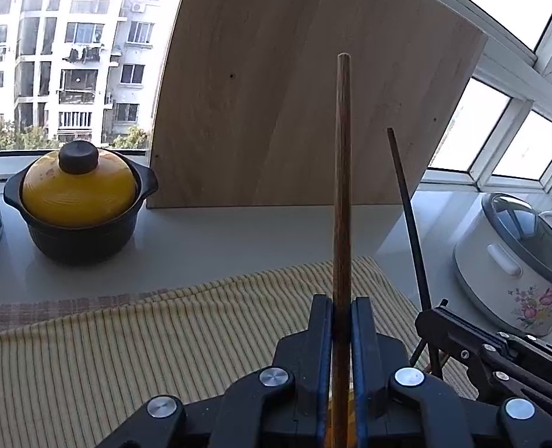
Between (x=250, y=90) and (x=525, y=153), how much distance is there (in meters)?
1.192

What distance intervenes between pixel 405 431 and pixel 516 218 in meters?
0.597

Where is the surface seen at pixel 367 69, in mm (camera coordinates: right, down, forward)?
(133, -236, 499)

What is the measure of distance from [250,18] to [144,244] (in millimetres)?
311

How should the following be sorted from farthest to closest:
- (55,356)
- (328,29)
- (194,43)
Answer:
(328,29) > (194,43) > (55,356)

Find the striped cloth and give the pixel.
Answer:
(45, 401)

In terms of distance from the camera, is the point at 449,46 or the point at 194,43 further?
the point at 449,46

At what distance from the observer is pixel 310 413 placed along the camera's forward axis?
0.235 feet

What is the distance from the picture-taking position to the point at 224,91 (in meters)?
0.440

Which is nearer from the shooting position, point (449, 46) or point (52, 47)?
point (52, 47)

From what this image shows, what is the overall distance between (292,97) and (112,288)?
34.2 centimetres

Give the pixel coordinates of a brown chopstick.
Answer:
(343, 197)

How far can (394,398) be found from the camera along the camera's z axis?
0.073 meters

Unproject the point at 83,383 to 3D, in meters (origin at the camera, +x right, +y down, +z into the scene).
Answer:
(-0.189, 0.148, 0.281)

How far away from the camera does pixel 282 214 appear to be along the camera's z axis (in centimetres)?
58.9

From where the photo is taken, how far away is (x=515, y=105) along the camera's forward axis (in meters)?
0.825

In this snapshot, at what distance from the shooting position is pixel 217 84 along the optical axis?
430 mm

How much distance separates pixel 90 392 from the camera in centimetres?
27.7

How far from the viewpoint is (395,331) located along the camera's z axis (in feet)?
1.463
